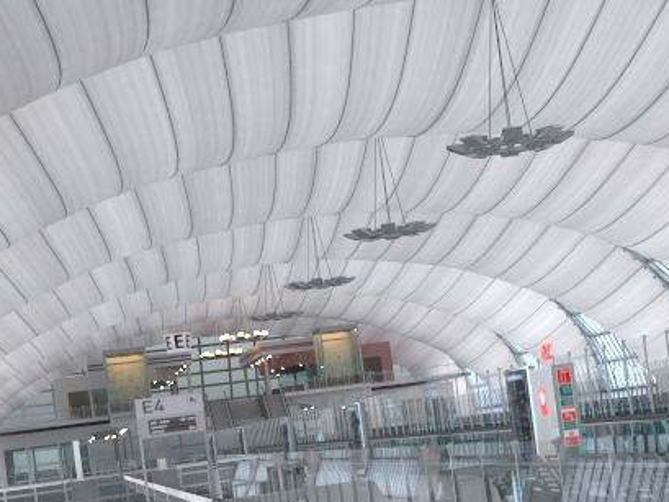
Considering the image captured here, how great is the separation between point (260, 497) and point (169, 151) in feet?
83.3

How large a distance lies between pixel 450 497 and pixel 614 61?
3958 cm

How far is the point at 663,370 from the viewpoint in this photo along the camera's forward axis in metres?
23.1

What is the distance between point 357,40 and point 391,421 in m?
12.2

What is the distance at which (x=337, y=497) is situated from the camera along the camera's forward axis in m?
18.0

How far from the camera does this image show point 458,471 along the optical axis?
12.0m

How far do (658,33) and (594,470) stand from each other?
138 feet

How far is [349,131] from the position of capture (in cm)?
5320

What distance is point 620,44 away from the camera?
49.3 meters

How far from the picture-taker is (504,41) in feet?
159

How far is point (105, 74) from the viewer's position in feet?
148

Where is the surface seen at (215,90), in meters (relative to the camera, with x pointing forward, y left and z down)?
(47.25, 3.68, -5.00)

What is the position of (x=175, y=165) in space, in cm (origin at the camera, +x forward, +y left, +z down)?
(5152, 537, -287)

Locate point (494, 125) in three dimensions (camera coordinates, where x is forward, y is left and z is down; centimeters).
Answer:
(5490, -605, -474)

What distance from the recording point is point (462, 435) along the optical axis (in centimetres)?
3017

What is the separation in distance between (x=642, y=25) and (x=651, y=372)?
27.2 meters

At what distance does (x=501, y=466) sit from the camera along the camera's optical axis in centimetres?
1078
